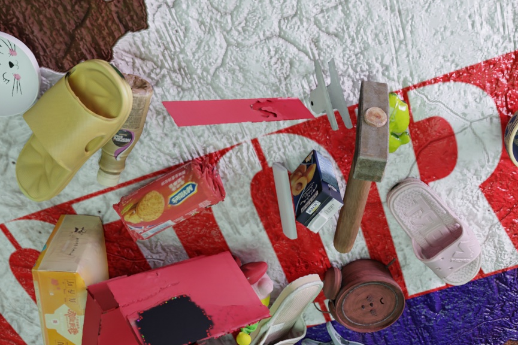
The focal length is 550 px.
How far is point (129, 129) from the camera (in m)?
0.748
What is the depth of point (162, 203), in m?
0.791
